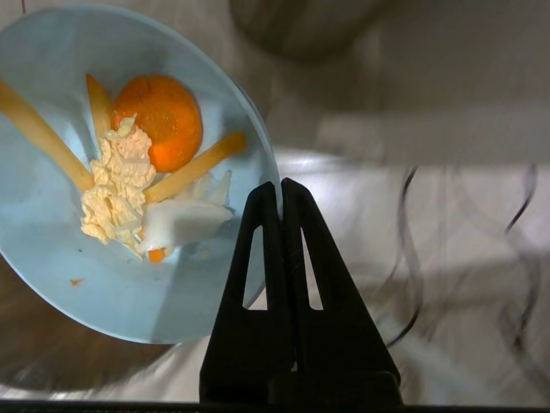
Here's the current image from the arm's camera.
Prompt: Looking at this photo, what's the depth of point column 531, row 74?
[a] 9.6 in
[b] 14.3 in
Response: [b]

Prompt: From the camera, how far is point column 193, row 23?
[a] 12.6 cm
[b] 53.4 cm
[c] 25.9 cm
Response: [b]

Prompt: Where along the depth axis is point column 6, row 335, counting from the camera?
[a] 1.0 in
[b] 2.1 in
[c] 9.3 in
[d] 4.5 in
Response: [c]

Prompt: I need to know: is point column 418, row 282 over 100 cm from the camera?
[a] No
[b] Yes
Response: [a]

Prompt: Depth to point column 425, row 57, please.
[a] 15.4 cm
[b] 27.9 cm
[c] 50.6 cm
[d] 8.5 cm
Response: [c]

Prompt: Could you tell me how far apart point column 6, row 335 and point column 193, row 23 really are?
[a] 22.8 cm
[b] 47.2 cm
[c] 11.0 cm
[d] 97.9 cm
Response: [b]

